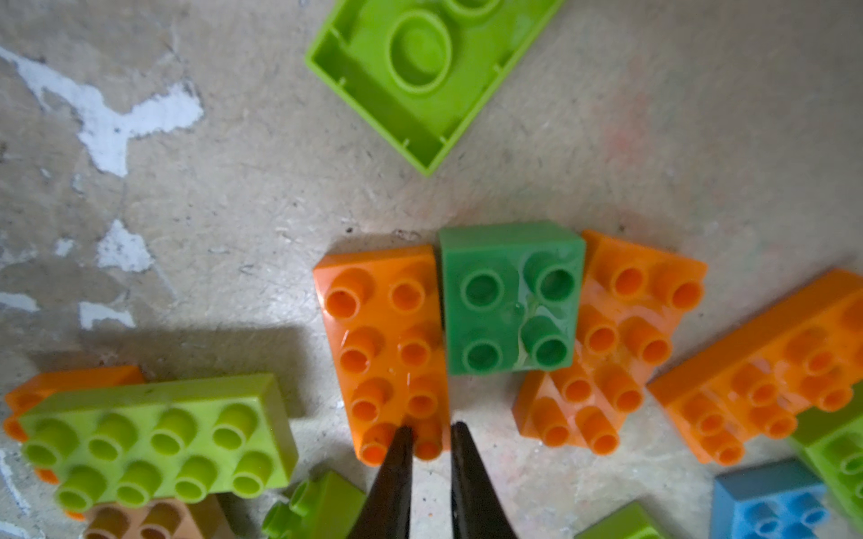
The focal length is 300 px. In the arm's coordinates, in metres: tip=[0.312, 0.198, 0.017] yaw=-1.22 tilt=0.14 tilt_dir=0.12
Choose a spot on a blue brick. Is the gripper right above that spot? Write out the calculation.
Blue brick: at (770, 503)
Going straight down, the gripper lands at: (431, 440)
Gap right in the image ≈ 0.127 m
Gap up in the image ≈ -0.034 m
Image right, in the arm's axes = (cos(yaw), sin(yaw)) = (cos(-1.22), sin(-1.22)) = (0.344, -0.939)
Image up, in the arm's axes = (-sin(yaw), cos(yaw)) = (0.939, 0.344)
Move = gap right × image right + gap up × image up = 0.127 × (0.344, -0.939) + (-0.034) × (0.939, 0.344) = (0.012, -0.131) m
Target = tip + move = (0.312, 0.198) + (0.012, -0.131) = (0.324, 0.067) m
Distance to move = √(0.012² + (-0.131)²) = 0.132 m
Lined up (within 0.02 m)? 0.132 ≥ 0.02, so no
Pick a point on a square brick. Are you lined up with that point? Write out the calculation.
Square brick: at (510, 298)
Going straight down, the gripper lands at: (431, 440)
Gap right in the image ≈ 0.017 m
Gap up in the image ≈ 0.050 m
Image right, in the arm's axes = (cos(yaw), sin(yaw)) = (cos(-1.22), sin(-1.22)) = (0.344, -0.939)
Image up, in the arm's axes = (-sin(yaw), cos(yaw)) = (0.939, 0.344)
Move = gap right × image right + gap up × image up = 0.017 × (0.344, -0.939) + 0.050 × (0.939, 0.344) = (0.053, 0.001) m
Target = tip + move = (0.312, 0.198) + (0.053, 0.001) = (0.365, 0.199) m
Distance to move = √(0.053² + 0.001²) = 0.053 m
Lined up (within 0.02 m)? 0.053 ≥ 0.02, so no
